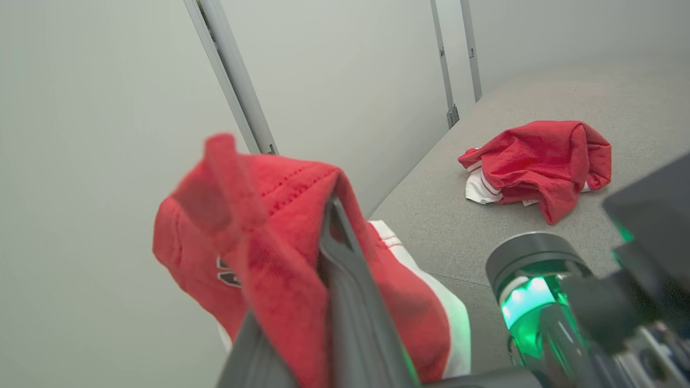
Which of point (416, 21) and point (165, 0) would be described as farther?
point (416, 21)

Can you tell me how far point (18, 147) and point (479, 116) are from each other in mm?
943

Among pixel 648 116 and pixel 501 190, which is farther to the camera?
pixel 648 116

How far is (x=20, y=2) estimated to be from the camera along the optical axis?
369mm

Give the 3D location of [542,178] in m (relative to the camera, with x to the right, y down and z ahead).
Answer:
(0.265, -0.022, 0.431)

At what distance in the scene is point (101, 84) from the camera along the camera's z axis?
0.460 m

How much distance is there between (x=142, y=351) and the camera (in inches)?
21.10

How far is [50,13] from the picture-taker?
0.399 meters

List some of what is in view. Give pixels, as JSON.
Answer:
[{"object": "fabric", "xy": [272, 229]}]

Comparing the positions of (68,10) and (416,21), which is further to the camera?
(416,21)

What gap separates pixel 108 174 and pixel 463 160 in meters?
0.624

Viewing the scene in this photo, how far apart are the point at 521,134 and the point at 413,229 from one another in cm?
21.7

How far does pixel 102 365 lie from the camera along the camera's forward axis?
48.7cm

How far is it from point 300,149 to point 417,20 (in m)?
0.852

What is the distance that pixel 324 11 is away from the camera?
2.756 ft

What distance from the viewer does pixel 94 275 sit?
0.472 meters

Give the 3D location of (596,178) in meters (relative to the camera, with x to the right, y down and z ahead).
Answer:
(0.352, -0.023, 0.448)

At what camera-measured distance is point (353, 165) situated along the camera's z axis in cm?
99.1
